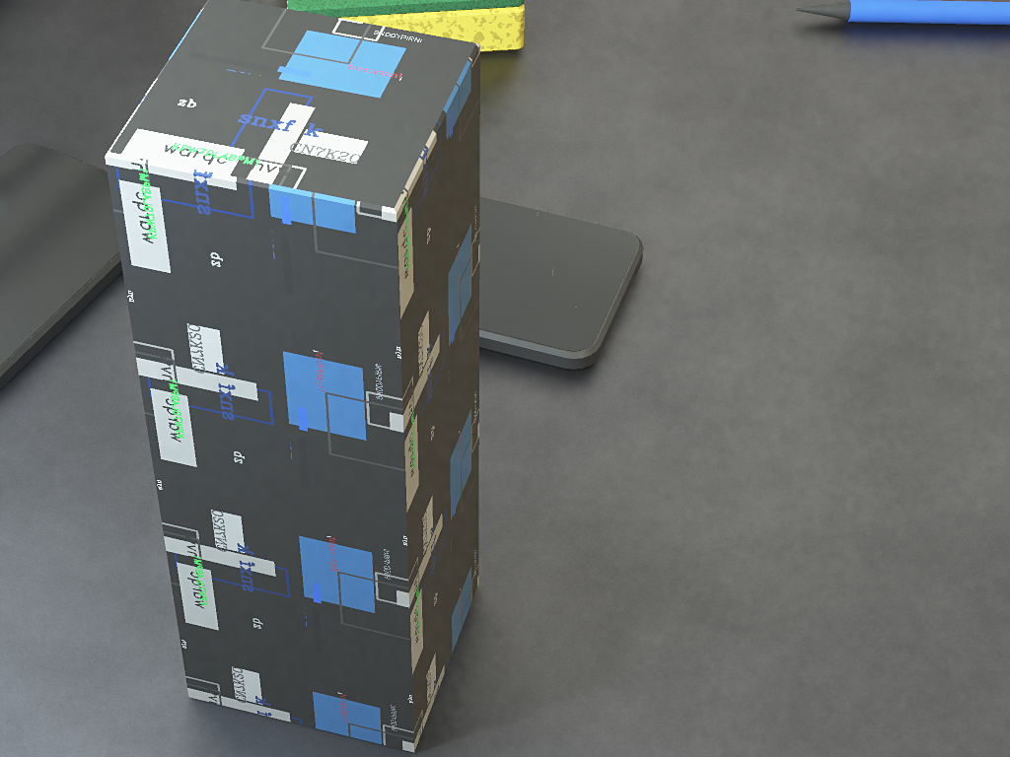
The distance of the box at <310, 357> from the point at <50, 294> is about 25.6 centimetres.
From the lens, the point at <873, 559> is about 68.1 centimetres away.
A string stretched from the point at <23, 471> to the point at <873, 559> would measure 27.5 centimetres.
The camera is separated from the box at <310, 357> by 52.2 centimetres.
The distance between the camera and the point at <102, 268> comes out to 76.1 centimetres.
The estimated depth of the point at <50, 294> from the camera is 75.1 centimetres.
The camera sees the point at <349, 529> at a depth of 56.4 centimetres.
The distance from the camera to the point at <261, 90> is 51.1 centimetres.
